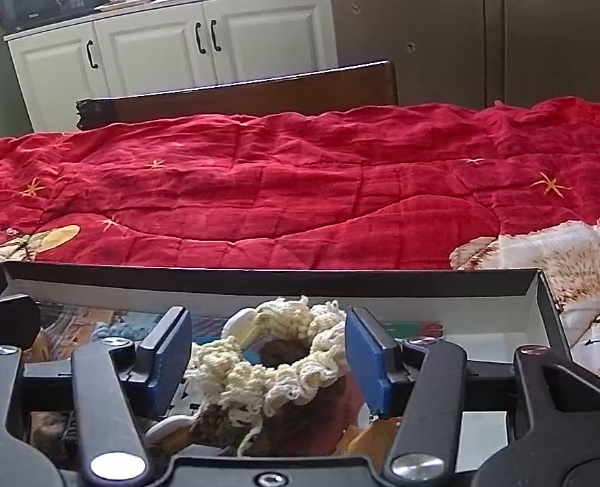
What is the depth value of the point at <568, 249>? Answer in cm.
28.7
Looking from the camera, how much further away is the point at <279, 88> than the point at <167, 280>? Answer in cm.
38.8
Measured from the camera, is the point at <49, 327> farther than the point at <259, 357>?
yep
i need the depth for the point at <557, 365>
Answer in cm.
8.3
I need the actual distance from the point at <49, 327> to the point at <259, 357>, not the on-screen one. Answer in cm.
14.6
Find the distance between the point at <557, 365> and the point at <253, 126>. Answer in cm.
44.2
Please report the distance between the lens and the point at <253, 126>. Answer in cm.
49.3
